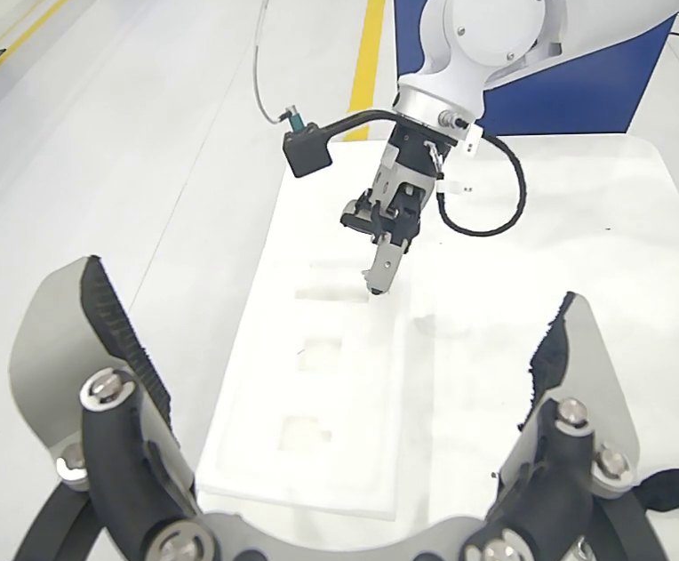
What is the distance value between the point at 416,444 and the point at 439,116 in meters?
0.33

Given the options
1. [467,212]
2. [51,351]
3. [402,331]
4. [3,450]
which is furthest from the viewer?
[3,450]

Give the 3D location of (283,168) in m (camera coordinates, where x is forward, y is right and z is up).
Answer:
(1.626, -0.217, 0.429)

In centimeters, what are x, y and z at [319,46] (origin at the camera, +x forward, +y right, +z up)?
(212.5, -10.2, 119.0)

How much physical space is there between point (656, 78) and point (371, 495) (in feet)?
6.79

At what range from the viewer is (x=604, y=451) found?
0.08 m

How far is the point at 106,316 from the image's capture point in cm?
9.6

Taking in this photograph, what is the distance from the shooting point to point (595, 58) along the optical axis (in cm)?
63.4

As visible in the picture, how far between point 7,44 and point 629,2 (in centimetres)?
383.1

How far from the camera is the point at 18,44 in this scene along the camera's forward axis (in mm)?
2790

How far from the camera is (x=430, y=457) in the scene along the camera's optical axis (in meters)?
0.44

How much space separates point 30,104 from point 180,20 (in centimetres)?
100.8

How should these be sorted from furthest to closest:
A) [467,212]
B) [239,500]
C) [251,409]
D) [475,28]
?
[467,212], [251,409], [239,500], [475,28]

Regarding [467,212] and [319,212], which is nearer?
[467,212]

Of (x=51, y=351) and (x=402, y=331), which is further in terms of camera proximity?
(x=402, y=331)

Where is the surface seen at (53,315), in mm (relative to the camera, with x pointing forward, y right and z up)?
(91, -62, -8)

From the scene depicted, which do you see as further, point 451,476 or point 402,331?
point 402,331

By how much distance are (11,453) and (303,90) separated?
172.4cm

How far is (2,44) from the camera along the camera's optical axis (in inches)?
110.01

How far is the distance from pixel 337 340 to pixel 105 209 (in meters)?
1.51

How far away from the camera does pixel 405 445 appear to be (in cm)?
45.3

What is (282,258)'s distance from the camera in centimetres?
58.0

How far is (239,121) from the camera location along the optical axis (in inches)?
72.65
